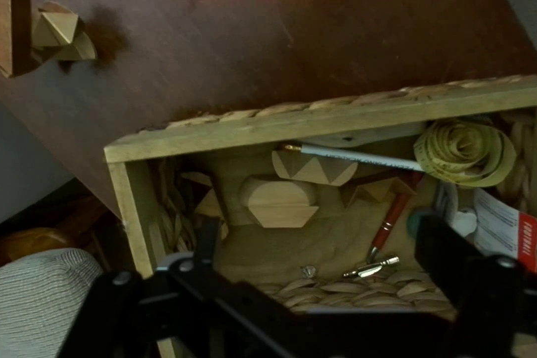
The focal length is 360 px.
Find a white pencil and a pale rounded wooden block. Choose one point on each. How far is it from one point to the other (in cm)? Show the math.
White pencil: pixel (383, 160), depth ≈ 30.6 cm
Pale rounded wooden block: pixel (266, 192), depth ≈ 32.3 cm
Difference in the image plane ≈ 10.1 cm
Depth difference = 32.3 − 30.6 = 1.7 cm
Total distance = √(difference in the image plane² + depth difference²) = √(10.1² + 1.7²) = 10.2 cm
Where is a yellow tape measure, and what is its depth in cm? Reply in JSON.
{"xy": [462, 149], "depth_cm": 27.7}
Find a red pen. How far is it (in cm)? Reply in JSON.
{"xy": [401, 200], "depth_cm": 33.6}
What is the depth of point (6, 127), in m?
0.602
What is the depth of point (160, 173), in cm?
29.1
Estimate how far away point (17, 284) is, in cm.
53.3
